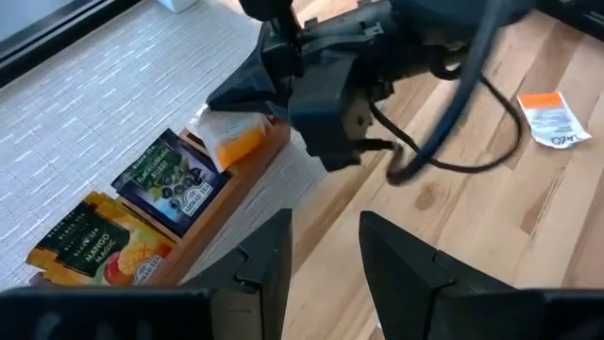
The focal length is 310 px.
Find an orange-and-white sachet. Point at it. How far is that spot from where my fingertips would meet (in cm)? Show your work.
Where the fingertips would meet: pixel (332, 226), depth ≈ 11.0 cm
Orange-and-white sachet: pixel (234, 141), depth ≈ 28.2 cm
Ahead = object depth − fingertip depth = 28.2 − 11.0 = 17.2 cm
Right of the fingertips ≈ -7.4 cm
Down from the fingertips ≈ -4.8 cm
Total distance = √(ahead² + right² + down²) = √(17.2² + (-7.4)² + (-4.8)²) = 19.3 cm
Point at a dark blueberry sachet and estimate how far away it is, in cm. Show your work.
Pixel: (171, 179)
Edge pixels: (139, 157), (204, 209)
Span in the image = √((204 − 139)² + (209 − 157)²) = 83 px
Actual span ≈ 7.0 cm
Depth = focal length × actual span ÷ span in the image = 310 × 7.0 ÷ 83 = 26.1 cm
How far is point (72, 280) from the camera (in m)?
0.227
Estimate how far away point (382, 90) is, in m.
0.221
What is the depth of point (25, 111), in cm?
35.1
